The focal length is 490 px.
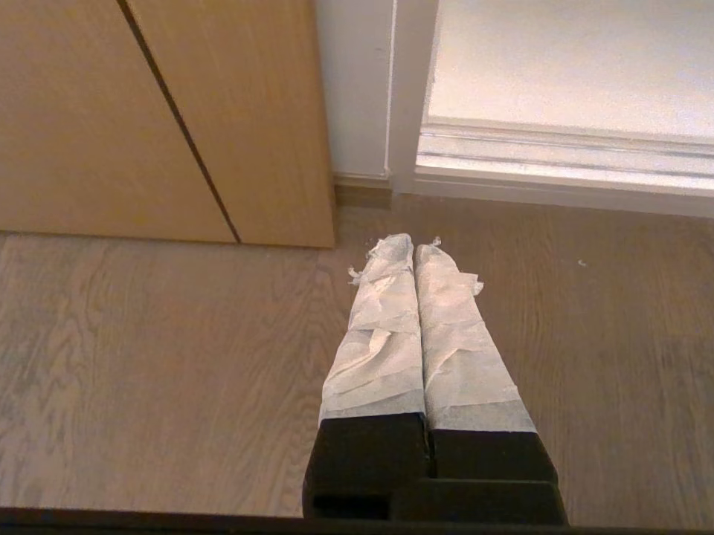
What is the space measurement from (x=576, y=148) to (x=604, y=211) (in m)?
0.127

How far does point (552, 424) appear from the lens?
69.4 cm

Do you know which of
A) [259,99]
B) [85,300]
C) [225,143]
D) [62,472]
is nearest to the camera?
[259,99]

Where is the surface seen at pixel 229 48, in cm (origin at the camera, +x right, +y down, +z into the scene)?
(-11.9, -20.5, 45.3)

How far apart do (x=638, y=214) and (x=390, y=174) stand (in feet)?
1.476

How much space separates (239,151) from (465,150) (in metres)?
0.406

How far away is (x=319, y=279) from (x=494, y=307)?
28.8 cm

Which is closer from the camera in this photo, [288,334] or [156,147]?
[156,147]

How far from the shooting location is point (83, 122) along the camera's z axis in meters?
0.561

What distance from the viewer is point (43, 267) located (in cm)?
81.6

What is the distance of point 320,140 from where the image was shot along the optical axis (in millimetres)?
565

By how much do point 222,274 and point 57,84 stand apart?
0.371 metres

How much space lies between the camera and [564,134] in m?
0.830

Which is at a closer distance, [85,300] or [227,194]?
[227,194]

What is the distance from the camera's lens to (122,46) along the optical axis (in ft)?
1.507

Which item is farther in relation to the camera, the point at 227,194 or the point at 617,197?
the point at 617,197

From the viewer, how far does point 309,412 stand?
710mm

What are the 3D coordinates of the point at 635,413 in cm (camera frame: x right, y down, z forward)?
(41.2, 21.6, 69.9)

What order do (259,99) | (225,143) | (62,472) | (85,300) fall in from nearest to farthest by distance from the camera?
(259,99)
(225,143)
(62,472)
(85,300)

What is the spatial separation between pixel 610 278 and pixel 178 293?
71.4cm

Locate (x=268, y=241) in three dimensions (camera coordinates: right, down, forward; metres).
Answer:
(-0.146, -0.043, 0.803)

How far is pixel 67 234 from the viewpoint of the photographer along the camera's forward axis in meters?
0.827

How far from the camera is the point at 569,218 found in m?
0.847
